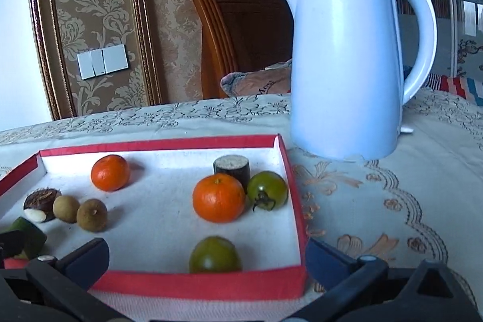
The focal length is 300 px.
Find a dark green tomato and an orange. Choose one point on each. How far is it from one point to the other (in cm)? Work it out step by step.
Dark green tomato: pixel (267, 191), depth ≈ 23.9 cm
Orange: pixel (219, 195), depth ≈ 23.2 cm
Difference in the image plane ≈ 4.0 cm
Depth difference = 23.9 - 23.2 = 0.7 cm
Distance = √(difference in the image plane² + depth difference²) = √(4.0² + 0.7²) = 4.1 cm
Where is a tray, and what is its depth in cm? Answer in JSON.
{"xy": [154, 229], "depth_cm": 24.9}
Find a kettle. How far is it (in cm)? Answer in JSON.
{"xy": [350, 90], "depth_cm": 29.7}
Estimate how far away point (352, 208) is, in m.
0.240
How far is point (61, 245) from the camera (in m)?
0.239
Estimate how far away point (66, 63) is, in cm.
86.0
